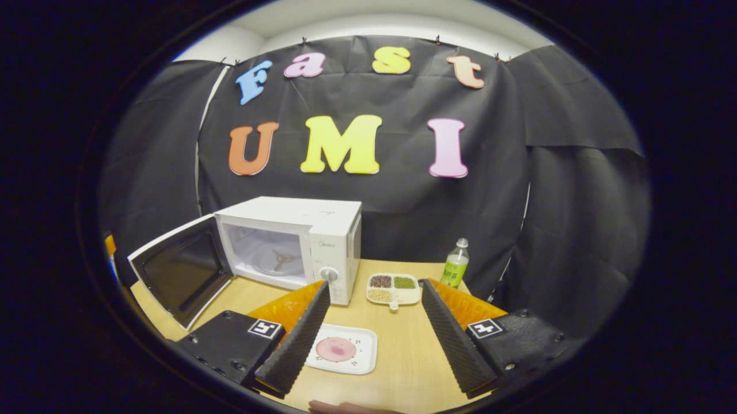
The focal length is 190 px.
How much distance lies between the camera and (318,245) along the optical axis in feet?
1.254

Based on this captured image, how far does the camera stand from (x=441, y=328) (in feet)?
0.280

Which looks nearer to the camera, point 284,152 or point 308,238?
point 308,238

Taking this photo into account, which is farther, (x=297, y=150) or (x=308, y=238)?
(x=297, y=150)

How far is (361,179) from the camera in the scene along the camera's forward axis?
76.1 centimetres

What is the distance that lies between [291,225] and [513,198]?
35.73 inches

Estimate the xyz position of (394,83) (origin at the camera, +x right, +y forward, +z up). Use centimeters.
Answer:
(11.2, 65.3, 66.7)

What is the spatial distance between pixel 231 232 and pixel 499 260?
1.161m

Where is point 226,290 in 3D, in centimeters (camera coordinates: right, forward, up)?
(-46.5, 40.8, -29.2)

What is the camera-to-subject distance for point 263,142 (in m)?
0.726

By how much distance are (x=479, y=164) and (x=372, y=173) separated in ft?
1.562

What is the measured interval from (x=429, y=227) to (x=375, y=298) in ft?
1.395

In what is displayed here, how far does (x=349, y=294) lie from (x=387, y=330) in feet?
0.493

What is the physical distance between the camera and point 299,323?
7.8 centimetres

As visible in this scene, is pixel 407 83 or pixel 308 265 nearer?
pixel 308 265

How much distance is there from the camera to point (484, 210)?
71.5cm

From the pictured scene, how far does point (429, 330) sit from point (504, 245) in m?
0.660

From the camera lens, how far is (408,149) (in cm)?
71.6

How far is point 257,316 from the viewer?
75 millimetres

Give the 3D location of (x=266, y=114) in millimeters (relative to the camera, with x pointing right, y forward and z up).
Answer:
(-512, 691, 547)

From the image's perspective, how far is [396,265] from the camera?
0.707 meters
